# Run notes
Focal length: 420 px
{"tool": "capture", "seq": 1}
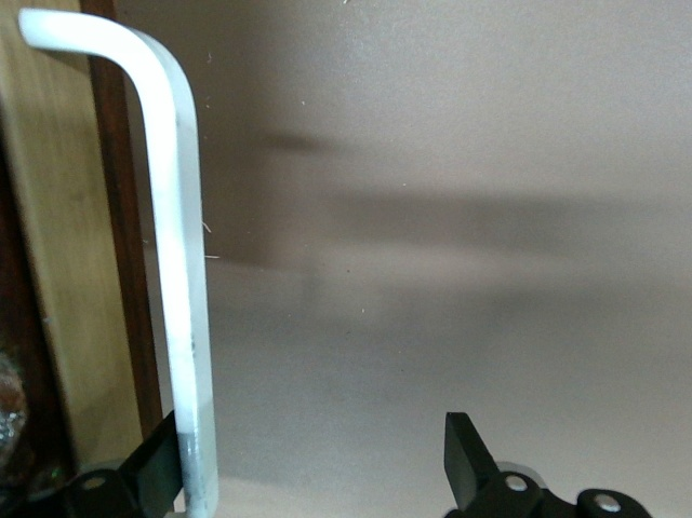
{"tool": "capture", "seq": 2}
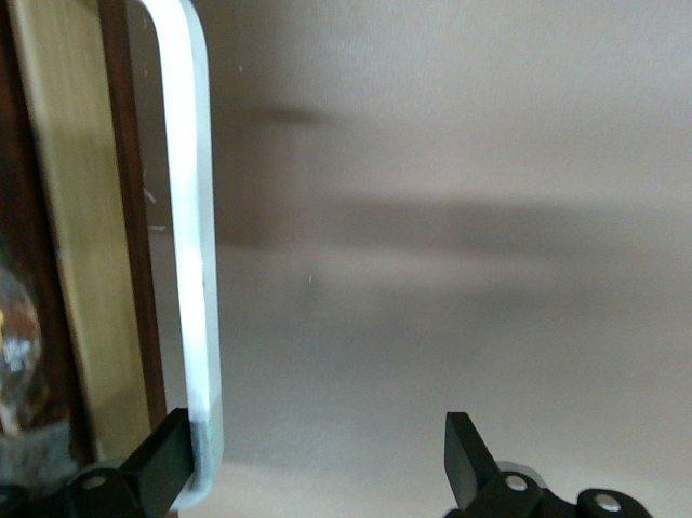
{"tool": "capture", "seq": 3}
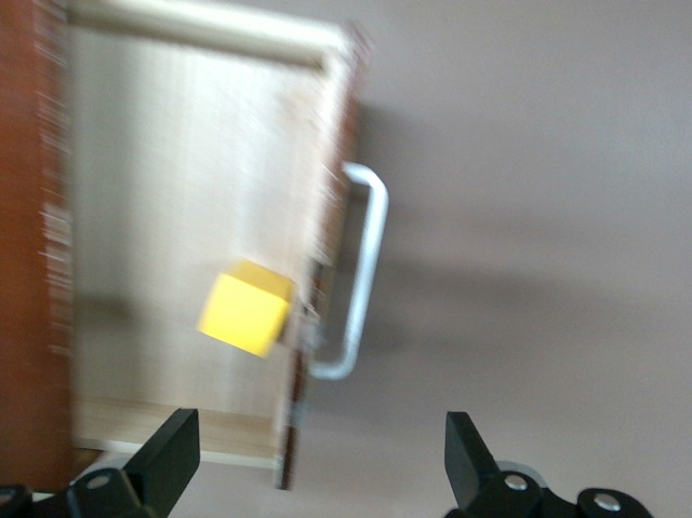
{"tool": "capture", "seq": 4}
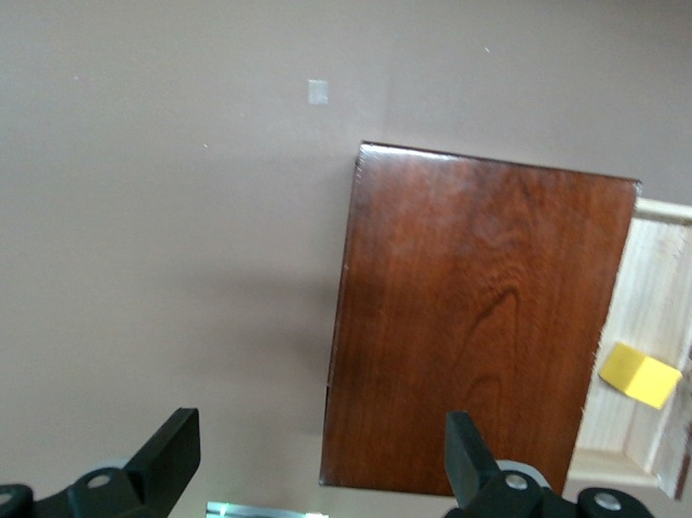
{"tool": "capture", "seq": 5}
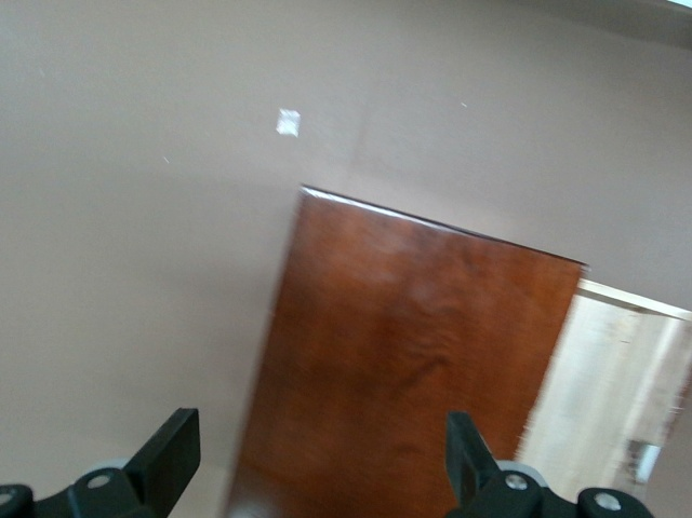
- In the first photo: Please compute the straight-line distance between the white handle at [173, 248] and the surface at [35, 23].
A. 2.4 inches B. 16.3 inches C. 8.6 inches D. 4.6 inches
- A.
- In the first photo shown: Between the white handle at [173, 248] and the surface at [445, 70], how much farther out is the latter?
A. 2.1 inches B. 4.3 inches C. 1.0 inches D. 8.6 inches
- B.
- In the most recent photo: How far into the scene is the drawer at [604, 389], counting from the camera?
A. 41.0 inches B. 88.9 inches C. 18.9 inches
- C.
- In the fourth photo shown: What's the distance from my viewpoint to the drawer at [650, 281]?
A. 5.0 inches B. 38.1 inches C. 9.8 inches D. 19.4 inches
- D.
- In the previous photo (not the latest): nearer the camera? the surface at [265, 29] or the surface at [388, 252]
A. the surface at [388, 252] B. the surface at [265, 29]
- A.
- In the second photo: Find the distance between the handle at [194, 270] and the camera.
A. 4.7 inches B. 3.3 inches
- A.
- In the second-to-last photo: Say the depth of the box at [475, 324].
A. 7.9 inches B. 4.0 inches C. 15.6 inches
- C.
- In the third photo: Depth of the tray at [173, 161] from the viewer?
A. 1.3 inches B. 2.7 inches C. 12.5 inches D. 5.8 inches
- C.
